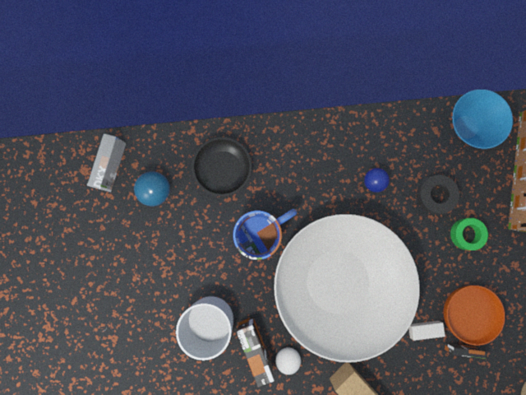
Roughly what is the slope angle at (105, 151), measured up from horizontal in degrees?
Roughly 0 degrees
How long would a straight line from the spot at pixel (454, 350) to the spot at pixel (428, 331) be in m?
Roughly 0.05 m
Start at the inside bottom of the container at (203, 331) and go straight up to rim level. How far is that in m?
Roughly 0.08 m
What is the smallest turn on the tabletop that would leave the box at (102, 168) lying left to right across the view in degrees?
Roughly 74 degrees
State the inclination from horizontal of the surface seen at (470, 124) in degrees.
Roughly 0 degrees
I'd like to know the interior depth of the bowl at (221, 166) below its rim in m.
Roughly 0.02 m
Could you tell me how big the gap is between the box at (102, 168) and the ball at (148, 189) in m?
Roughly 0.05 m
